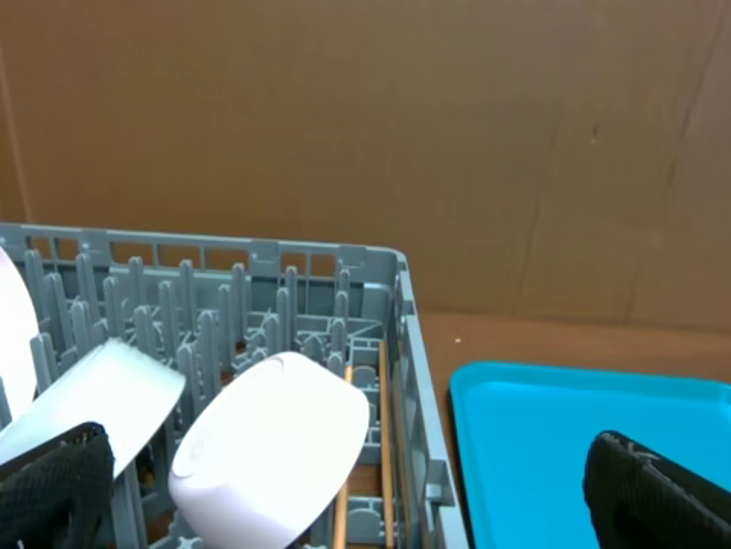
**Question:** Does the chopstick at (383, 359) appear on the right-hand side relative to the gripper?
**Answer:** yes

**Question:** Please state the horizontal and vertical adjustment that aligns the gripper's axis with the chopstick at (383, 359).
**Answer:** right 30 mm / down 212 mm

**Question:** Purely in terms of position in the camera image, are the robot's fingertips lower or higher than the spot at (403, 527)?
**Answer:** higher

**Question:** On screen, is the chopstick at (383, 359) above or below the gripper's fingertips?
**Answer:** above

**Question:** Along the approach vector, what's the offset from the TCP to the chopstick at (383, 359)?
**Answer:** 326 mm

